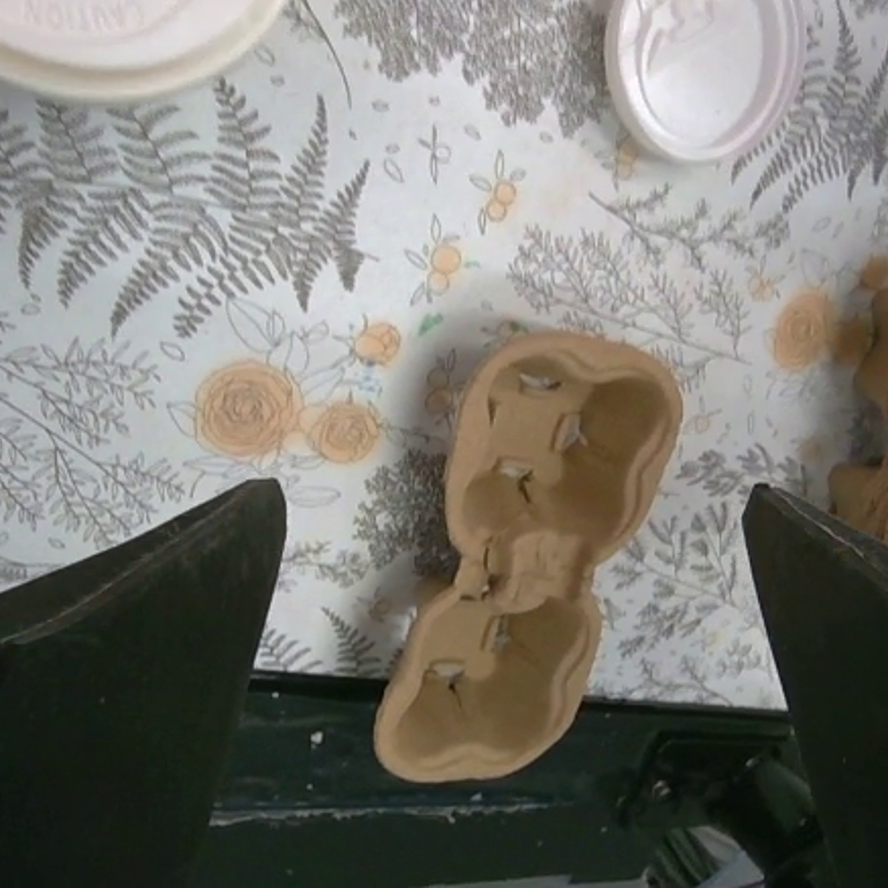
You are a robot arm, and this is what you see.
Using the usual image convention with the origin at the top-left corner, which has a smaller row index: the white lid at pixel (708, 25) or the brown pulp cup carrier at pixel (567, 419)?
A) the white lid
B) the brown pulp cup carrier
A
When the white lid is spotted after the brown pulp cup carrier during a straight side-to-side glance across the photo, toward which side, left or right, is the glance moving?
A) left
B) right
B
Which is safer from a crop that removes the top part of the photo, the white lid or the brown pulp cup carrier?
A) the brown pulp cup carrier
B) the white lid
A
With x increasing toward the image's left edge, which of the white lid or the brown pulp cup carrier has the smaller x?
A) the brown pulp cup carrier
B) the white lid
B
